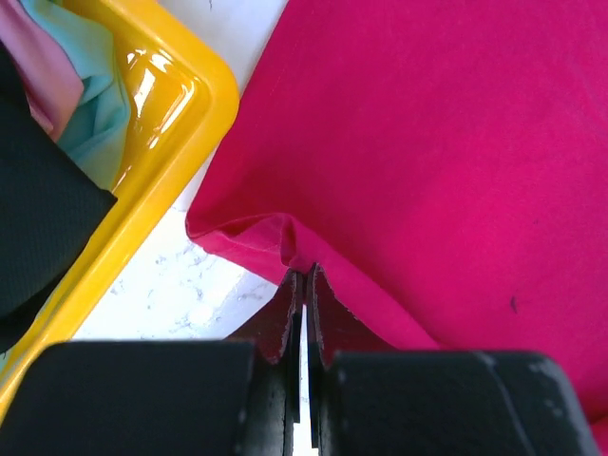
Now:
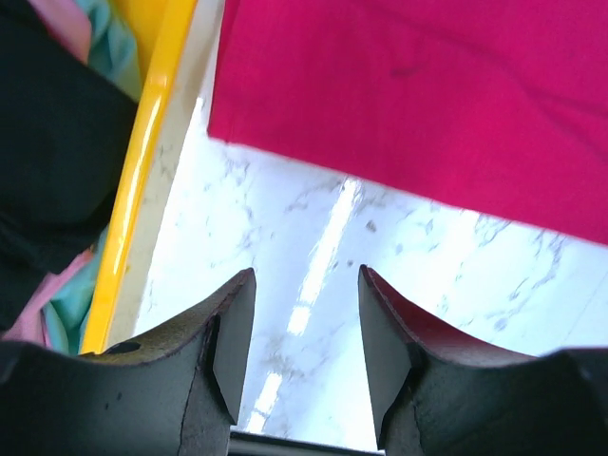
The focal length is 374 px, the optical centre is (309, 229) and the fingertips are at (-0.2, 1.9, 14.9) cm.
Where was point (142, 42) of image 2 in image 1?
[137, 116]
